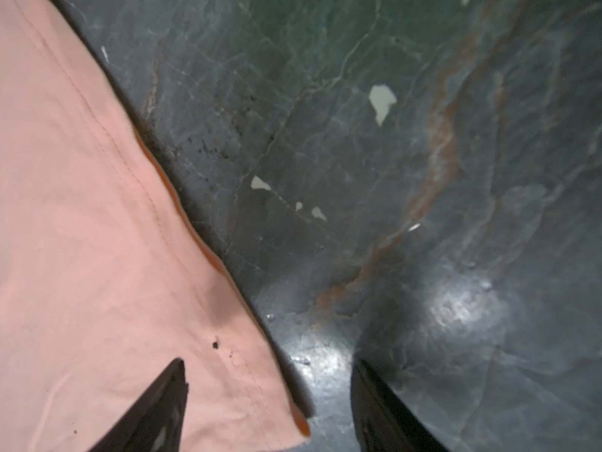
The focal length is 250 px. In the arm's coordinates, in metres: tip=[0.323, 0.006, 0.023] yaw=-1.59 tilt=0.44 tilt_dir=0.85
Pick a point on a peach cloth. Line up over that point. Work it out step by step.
Peach cloth: pixel (78, 286)
Going straight down, the gripper lands at: (278, 348)
Offset right in the picture ≈ -0.113 m
Offset up in the picture ≈ 0.012 m
Picture right, in the arm's axes = (cos(yaw), sin(yaw)) = (cos(-1.59), sin(-1.59)) = (-0.019, -1.000)
Picture up, in the arm's axes = (-sin(yaw), cos(yaw)) = (1.000, -0.019)
Move = offset right · picture right + offset up · picture up = -0.113 · (-0.019, -1.000) + 0.012 · (1.000, -0.019) = (0.014, 0.113) m
New position = tip + move = (0.323, 0.006) + (0.014, 0.113) = (0.337, 0.119) m
Distance to move = √(0.014² + 0.113²) = 0.114 m
Already lined up (within 0.02 m)? 0.114 ≥ 0.02, so no
